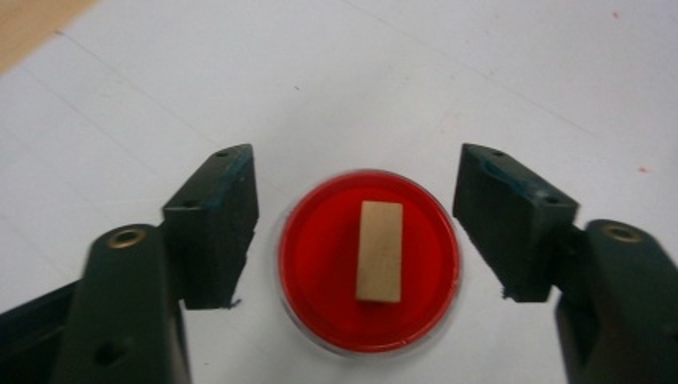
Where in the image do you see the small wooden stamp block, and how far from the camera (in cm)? 379,250, 12.3 cm
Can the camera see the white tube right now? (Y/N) N
